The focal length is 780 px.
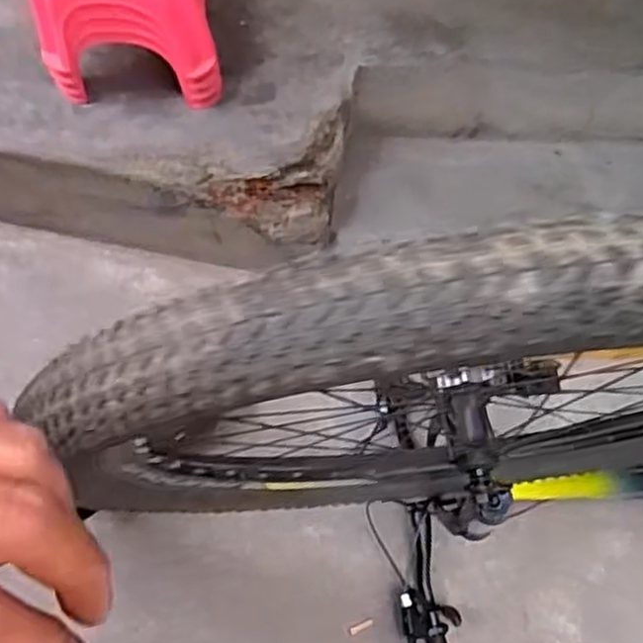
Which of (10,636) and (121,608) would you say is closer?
(10,636)

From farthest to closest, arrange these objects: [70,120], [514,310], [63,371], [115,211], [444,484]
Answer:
1. [115,211]
2. [70,120]
3. [444,484]
4. [63,371]
5. [514,310]

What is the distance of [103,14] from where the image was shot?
3.453 feet

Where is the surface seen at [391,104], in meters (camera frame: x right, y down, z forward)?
(0.121, -0.369, 1.327)

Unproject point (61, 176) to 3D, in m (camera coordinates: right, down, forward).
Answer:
(-0.392, -0.221, 1.241)

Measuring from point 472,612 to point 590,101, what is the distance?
2.892 feet

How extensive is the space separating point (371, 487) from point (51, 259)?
0.82 metres

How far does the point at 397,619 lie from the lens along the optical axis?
1.21 meters

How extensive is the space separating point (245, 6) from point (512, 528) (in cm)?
95.9

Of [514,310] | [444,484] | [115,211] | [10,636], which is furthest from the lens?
[115,211]

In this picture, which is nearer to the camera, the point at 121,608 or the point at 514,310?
the point at 514,310

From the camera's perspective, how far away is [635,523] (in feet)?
4.16

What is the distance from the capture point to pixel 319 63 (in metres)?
1.25

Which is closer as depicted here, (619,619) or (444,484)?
(444,484)

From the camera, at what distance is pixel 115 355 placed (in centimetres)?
37.9

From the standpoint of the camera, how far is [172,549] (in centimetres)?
126.5

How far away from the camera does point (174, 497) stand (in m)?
0.76

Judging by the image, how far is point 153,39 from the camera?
108.4 cm

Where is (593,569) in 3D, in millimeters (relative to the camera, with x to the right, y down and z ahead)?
(448, 409, 1244)

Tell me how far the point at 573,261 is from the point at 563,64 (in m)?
1.08

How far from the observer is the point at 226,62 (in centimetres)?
123.0

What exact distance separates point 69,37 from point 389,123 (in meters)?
0.53

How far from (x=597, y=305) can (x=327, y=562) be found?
1.02 meters
